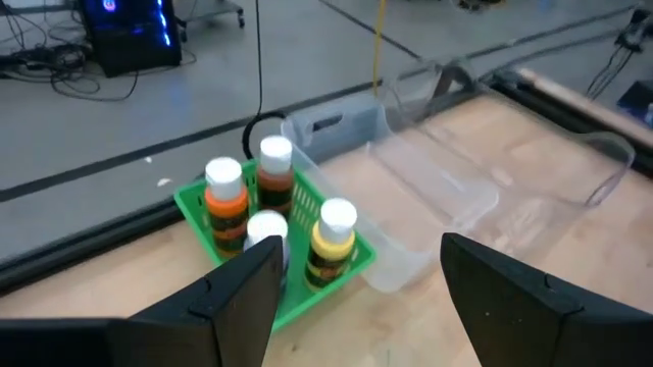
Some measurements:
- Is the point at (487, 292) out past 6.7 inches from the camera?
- Nope
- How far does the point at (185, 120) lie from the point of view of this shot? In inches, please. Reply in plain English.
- The camera is separated from the point at (185, 120) by 70.9 inches.
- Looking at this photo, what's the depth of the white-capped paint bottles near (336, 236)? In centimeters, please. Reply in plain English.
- In camera coordinates, the white-capped paint bottles near (336, 236) has a depth of 24.2 centimeters.
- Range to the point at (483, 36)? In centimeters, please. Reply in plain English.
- The depth of the point at (483, 36) is 320.8 centimeters.
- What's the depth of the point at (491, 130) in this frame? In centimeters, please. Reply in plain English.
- Along the camera's viewing axis, the point at (491, 130) is 54.2 centimeters out.
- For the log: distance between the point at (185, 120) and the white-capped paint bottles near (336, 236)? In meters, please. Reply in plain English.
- The actual distance between the point at (185, 120) and the white-capped paint bottles near (336, 236) is close to 1.793 meters.
